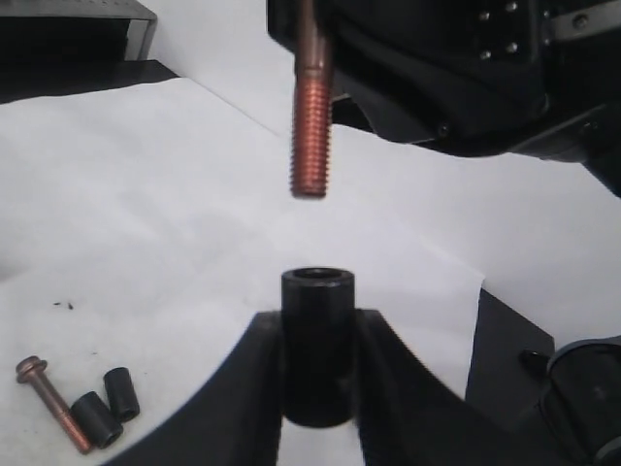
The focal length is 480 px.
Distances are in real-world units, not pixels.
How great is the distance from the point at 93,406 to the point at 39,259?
0.492 feet

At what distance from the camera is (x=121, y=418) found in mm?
320

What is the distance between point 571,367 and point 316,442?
0.211 metres

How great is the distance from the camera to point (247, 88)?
0.770m

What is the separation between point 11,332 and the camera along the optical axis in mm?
343

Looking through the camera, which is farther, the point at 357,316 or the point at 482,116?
the point at 482,116

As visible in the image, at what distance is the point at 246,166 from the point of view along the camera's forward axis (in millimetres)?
673

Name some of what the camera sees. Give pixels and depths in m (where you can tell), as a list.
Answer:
- copper bolt [310,116]
- upright black sleeve [319,362]: 0.105 m

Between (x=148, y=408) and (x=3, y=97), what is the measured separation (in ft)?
1.351

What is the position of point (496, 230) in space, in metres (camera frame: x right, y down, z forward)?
(0.258, 0.025, 0.672)

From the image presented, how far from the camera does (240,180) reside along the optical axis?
639mm

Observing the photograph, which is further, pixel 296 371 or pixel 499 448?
pixel 296 371

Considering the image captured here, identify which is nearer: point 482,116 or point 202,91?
point 482,116

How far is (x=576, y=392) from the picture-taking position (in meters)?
0.371

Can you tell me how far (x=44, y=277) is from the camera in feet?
1.282

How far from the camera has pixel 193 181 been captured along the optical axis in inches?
23.21

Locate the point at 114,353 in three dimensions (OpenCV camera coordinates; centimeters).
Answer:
(-15.0, 10.8, 36.7)

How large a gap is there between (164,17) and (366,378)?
814 mm
